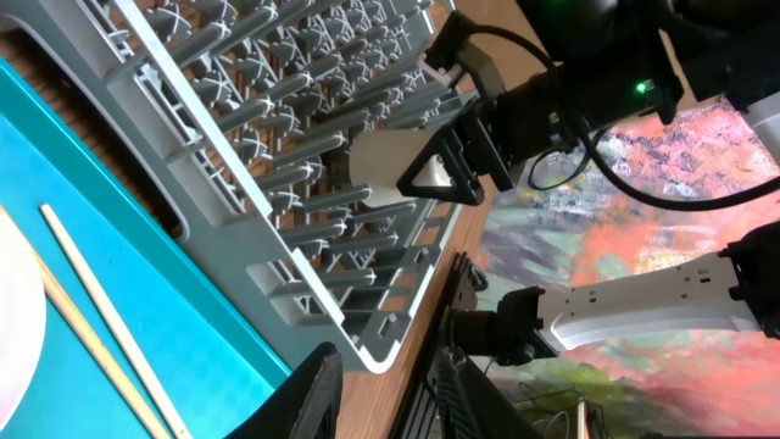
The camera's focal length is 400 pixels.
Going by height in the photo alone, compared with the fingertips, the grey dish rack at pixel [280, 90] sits higher.
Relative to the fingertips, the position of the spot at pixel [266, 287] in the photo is higher.
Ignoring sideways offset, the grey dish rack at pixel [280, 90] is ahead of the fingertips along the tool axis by 0.262 metres.
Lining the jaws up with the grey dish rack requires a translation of 0.089 metres to the left and 0.026 metres up.
